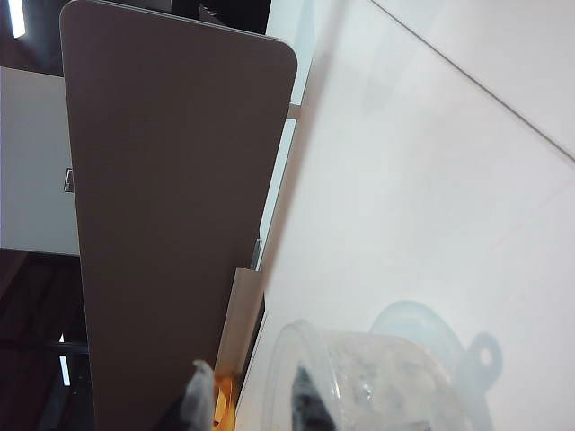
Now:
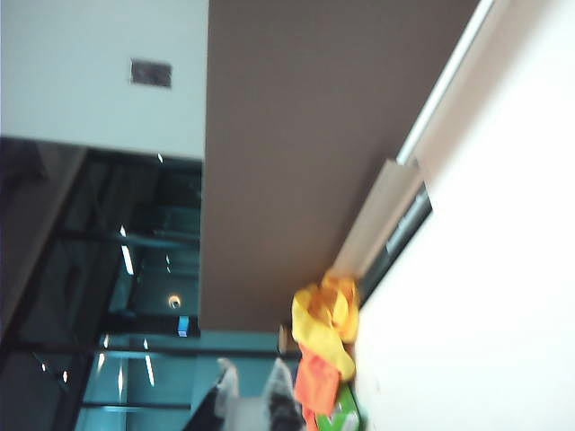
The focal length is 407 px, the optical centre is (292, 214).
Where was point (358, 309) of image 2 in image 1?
[235, 405]
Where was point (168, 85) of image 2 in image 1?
hidden
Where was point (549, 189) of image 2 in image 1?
[297, 293]
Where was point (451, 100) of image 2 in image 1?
[274, 222]
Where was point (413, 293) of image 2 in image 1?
[257, 383]
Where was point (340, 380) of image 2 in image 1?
out of view
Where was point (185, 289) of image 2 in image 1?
hidden
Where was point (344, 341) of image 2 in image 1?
out of view
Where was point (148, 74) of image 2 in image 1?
hidden
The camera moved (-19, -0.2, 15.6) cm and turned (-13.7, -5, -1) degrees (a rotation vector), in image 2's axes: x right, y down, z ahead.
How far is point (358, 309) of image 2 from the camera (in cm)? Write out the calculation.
Match in image 1: (235, 405)
Lens distortion: small
Without the rotation = (235, 405) rotated by (13.7, 5, 1) degrees = (272, 295)
Parallax in x = 272 - 358 = -86 px
Pixels from centre = 272 - 292 = -20 px
Depth = (focal length × move right - pixels from centre × move ahead) / parallax = (407 × (-19) - (-20) × 15.6) / (-86) = (-7733 - (-312)) / (-86) = -7421 / (-86) = 86.3 cm
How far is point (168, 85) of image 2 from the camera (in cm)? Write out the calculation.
Match in image 1: hidden, so can't triangulate
Depth by eye ≈ 215.4 cm
